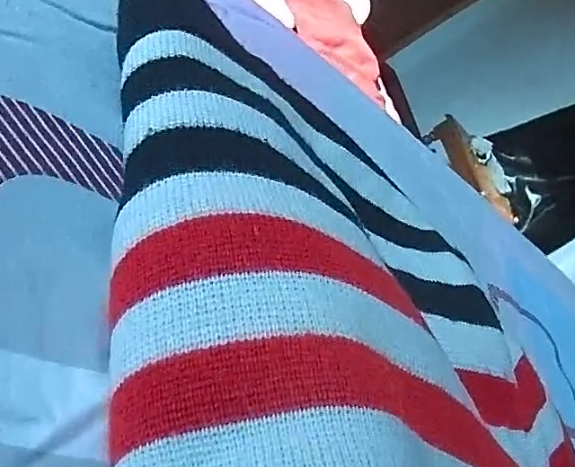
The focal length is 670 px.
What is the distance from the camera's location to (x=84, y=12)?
0.251 metres

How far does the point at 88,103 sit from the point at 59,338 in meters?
0.096

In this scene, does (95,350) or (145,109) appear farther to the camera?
(145,109)

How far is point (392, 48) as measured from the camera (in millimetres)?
3600

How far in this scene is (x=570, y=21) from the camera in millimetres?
2989

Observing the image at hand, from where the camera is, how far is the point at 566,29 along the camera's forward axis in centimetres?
299.6

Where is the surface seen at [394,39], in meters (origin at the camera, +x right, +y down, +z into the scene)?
(0.560, -1.077, 3.541)

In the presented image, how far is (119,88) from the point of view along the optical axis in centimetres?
24.3

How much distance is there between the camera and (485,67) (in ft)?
10.644

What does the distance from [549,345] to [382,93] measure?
998 mm

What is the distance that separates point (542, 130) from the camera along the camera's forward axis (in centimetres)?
268.0

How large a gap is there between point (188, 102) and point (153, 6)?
6.8 centimetres

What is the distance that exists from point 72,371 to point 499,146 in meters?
2.792

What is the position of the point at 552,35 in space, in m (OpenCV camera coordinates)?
(1.255, -1.025, 3.031)

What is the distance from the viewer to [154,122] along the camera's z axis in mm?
191

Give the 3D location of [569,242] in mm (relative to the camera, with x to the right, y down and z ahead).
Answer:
(1109, -2, 2521)

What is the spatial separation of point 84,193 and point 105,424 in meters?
0.074

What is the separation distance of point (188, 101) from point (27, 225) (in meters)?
0.058

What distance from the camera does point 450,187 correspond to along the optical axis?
0.526 meters
